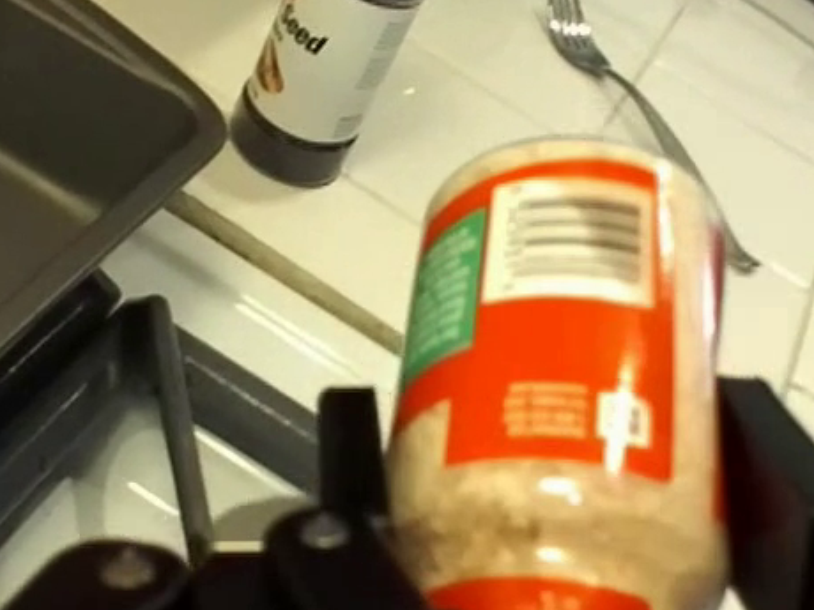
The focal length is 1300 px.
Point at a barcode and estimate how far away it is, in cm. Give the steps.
Position in the image: (568, 246)
Opposite edges: (491, 238), (652, 244)
Size in the image = √((652 − 491)² + (244 − 238)²) = 161 px
Actual size ≈ 1.9 cm
Distance from the camera = focal length × actual size / size in the image = 1300 × 1.9 / 161 = 15.3 cm
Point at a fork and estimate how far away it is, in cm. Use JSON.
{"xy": [568, 25], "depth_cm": 61.8}
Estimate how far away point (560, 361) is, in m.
0.15
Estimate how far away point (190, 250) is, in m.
0.43
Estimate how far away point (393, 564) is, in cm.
11.9
